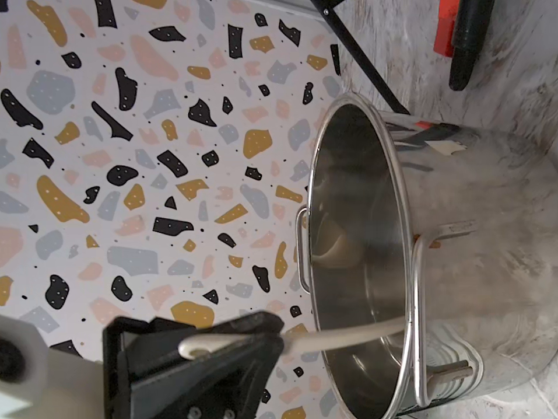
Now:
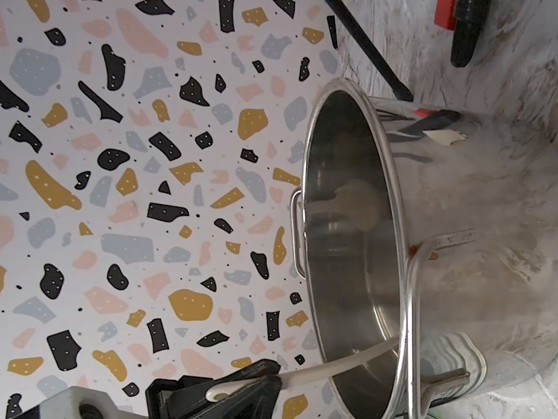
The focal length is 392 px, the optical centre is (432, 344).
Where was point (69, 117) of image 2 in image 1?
[81, 135]
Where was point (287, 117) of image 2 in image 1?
[291, 138]
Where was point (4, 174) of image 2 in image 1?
[16, 188]
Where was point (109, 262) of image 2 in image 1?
[114, 274]
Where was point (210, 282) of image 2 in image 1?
[212, 295]
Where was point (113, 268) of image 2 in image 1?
[118, 280]
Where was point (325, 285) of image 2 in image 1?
[326, 289]
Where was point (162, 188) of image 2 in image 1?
[169, 203]
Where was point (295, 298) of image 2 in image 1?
[295, 311]
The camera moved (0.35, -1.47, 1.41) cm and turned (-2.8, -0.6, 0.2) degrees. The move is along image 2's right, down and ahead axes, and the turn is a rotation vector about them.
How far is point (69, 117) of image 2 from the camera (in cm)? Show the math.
Same point in image 1: (81, 135)
Lens distortion: small, but non-square pixels can throw off triangulation
Estimated depth ≈ 59.2 cm
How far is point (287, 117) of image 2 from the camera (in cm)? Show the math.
Same point in image 1: (291, 138)
Lens distortion: small, but non-square pixels can throw off triangulation
Estimated depth ≈ 72.6 cm
